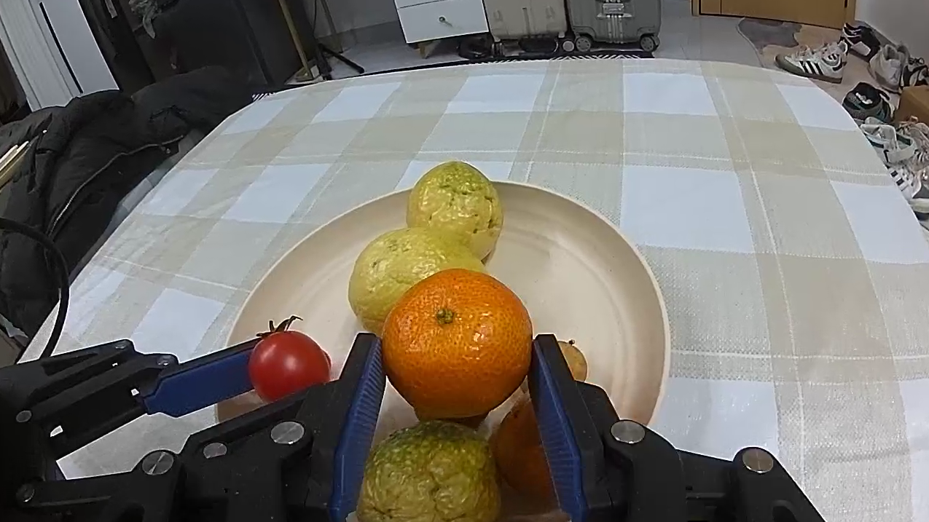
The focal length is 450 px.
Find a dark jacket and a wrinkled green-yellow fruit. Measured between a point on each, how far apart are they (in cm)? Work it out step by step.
Dark jacket: at (104, 141), depth ≈ 61.1 cm
Wrinkled green-yellow fruit: at (456, 200), depth ≈ 20.5 cm
Gap in the image plane ≈ 65.3 cm
Depth gap = 61.1 − 20.5 = 40.6 cm
Total distance = √(gap in the image plane² + depth gap²) = √(65.3² + 40.6²) = 76.9 cm
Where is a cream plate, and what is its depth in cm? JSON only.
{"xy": [586, 286], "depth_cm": 20.1}
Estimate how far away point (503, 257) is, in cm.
22.7
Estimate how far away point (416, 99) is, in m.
0.412
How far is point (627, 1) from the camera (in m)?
1.329
